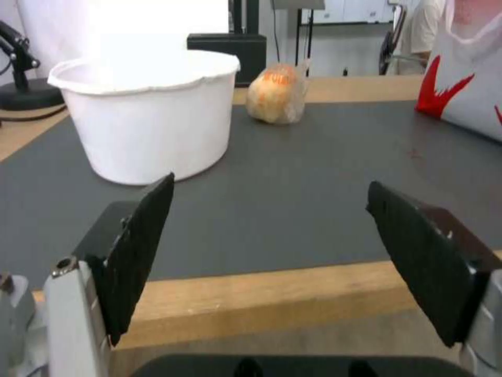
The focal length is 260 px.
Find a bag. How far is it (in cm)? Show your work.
Position in the image: (276, 95)
Opposite edges: (248, 90), (305, 92)
Span in the image = √((305 - 248)² + (92 - 90)²) = 57 px
Actual span ≈ 9.9 cm
Depth = focal length × actual span / span in the image = 260 × 9.9 / 57 = 45.2 cm
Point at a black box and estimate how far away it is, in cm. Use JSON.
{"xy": [248, 46], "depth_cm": 63.5}
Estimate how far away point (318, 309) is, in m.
0.200
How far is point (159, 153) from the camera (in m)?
0.283
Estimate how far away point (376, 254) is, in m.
0.223
